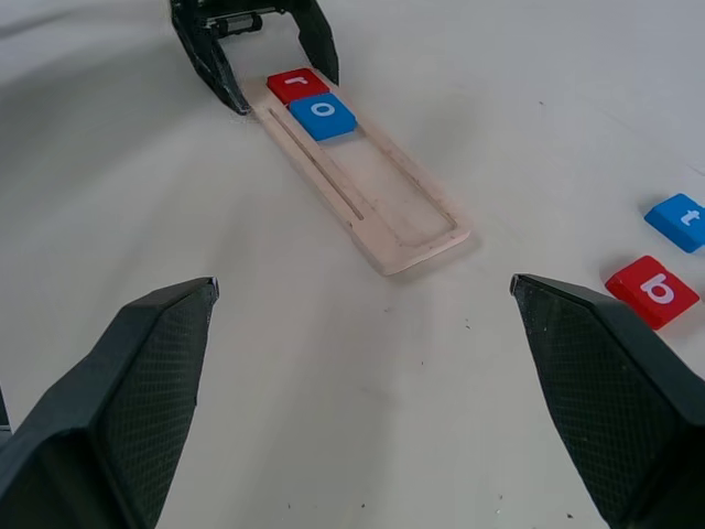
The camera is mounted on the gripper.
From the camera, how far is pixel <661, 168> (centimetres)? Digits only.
28.7

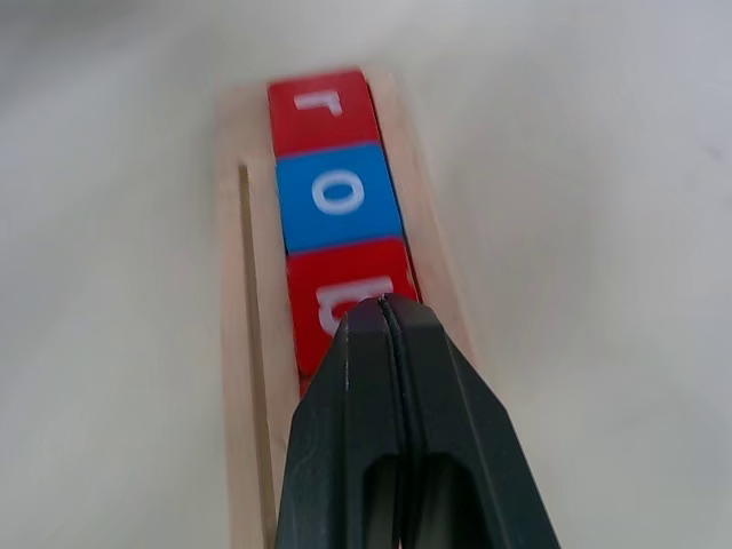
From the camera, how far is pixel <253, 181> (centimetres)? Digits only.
12.9

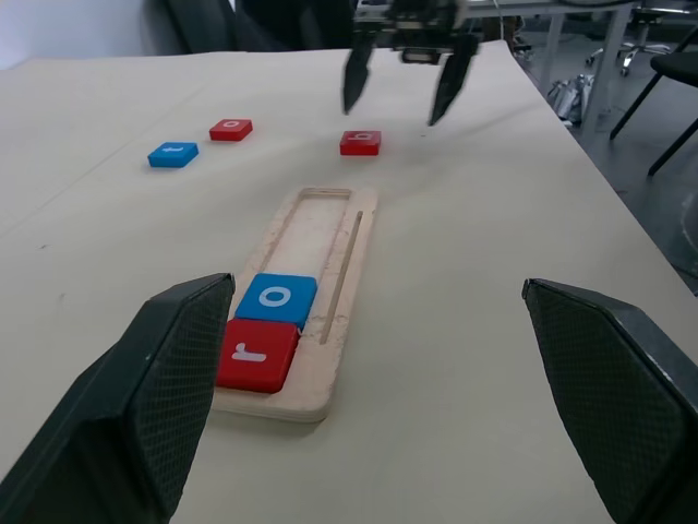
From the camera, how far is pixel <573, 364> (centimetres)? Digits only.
8.2

